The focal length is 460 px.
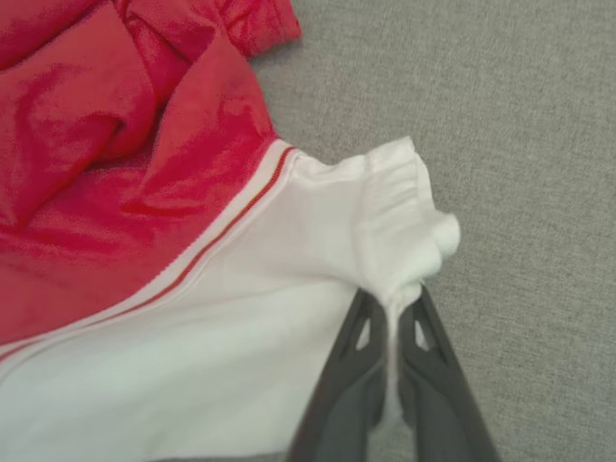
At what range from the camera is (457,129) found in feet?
0.647

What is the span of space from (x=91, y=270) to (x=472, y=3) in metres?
0.208

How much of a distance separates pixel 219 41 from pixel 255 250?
89 mm

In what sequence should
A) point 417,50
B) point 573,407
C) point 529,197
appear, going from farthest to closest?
point 417,50 > point 529,197 > point 573,407

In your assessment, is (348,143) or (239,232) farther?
(348,143)

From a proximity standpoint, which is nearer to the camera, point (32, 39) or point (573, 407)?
point (573, 407)

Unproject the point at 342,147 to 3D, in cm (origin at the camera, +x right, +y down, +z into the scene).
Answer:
(1.5, -3.6, 20.1)

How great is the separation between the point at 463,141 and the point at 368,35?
0.229ft

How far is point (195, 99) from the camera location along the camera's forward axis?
18.0cm

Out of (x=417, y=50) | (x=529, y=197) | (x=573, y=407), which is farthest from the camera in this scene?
(x=417, y=50)

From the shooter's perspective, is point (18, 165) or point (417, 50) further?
point (417, 50)

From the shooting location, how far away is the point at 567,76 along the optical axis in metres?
0.198

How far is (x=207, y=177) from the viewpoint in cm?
18.6

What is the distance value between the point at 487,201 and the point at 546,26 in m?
0.097

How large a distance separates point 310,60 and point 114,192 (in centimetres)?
10.3

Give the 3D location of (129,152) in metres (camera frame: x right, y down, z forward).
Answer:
(-0.071, -0.031, 0.195)

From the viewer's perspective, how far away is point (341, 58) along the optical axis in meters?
0.215

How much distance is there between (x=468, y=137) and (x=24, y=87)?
173 mm

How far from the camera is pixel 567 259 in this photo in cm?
17.5

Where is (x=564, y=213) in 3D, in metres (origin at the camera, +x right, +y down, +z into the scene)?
(0.108, -0.007, 0.180)

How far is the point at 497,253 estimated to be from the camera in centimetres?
18.0

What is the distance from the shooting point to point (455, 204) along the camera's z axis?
0.618 ft

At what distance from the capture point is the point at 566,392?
16.3 centimetres
